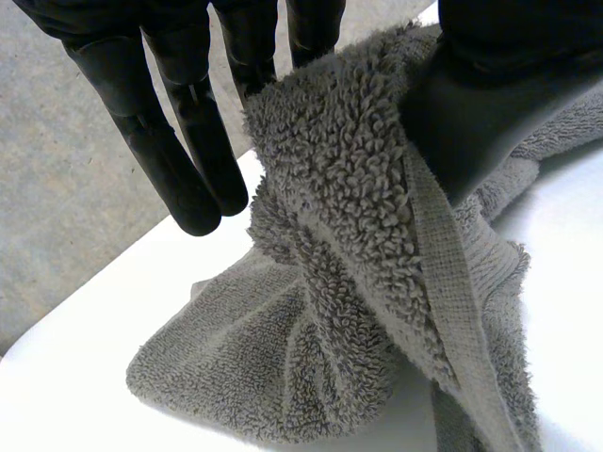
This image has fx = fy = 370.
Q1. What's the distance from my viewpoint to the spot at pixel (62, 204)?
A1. 60.2 centimetres

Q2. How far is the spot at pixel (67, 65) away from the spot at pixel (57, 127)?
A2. 9.6 centimetres

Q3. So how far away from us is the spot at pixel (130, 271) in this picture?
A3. 57.9 centimetres

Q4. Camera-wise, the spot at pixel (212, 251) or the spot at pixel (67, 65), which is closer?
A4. the spot at pixel (212, 251)

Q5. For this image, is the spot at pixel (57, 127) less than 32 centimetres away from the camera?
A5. no

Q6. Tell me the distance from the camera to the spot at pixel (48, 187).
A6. 58.8 centimetres

